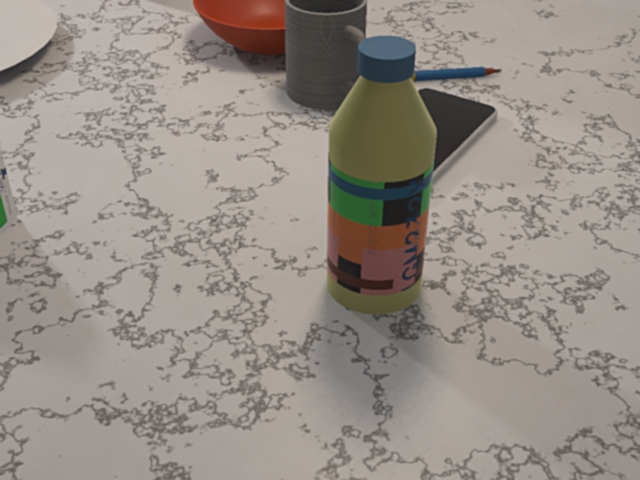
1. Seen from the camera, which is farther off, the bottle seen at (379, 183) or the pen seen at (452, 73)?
The pen.
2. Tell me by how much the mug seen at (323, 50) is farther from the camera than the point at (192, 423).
~9.6 inches.
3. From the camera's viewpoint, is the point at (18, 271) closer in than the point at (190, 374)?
No.
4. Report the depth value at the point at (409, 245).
~19.3 inches.
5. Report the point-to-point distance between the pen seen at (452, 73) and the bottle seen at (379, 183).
~13.3 inches.
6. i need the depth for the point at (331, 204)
~19.3 inches.
